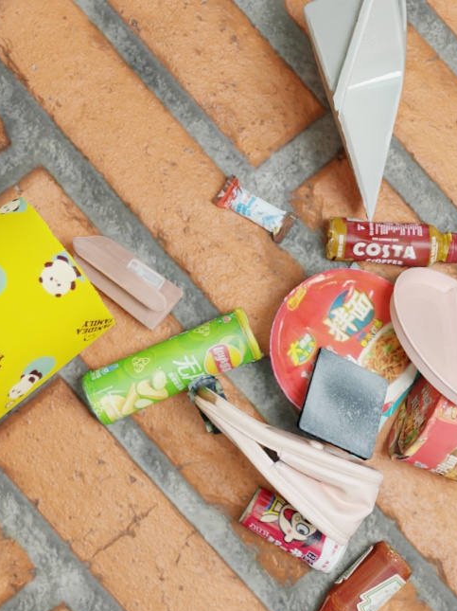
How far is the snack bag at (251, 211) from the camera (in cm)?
113.3
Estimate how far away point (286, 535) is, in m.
1.06
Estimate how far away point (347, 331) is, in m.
1.06
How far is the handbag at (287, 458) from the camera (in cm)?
101.3
